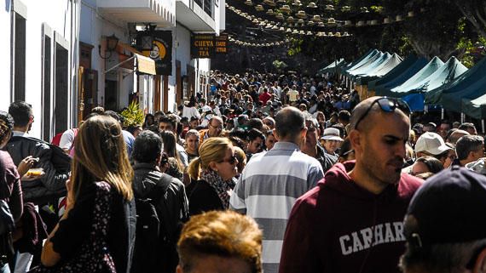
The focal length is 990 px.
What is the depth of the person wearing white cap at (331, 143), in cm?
1278.9
